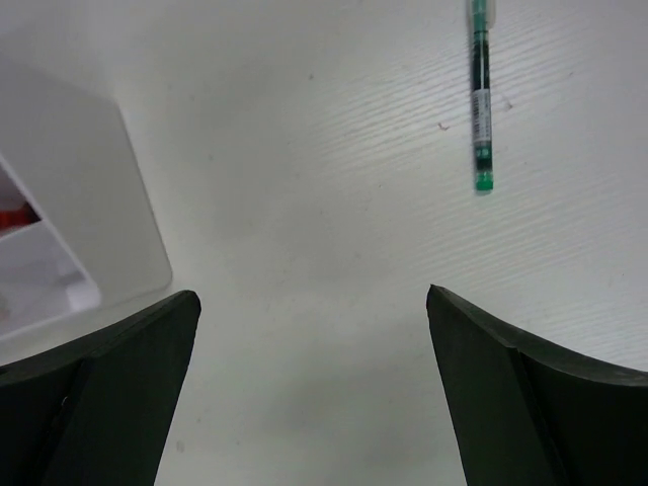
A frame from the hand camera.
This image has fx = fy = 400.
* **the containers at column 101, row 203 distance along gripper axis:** 9.1 centimeters
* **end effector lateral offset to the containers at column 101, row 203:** 12.8 centimeters to the left
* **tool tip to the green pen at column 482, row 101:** 16.5 centimeters
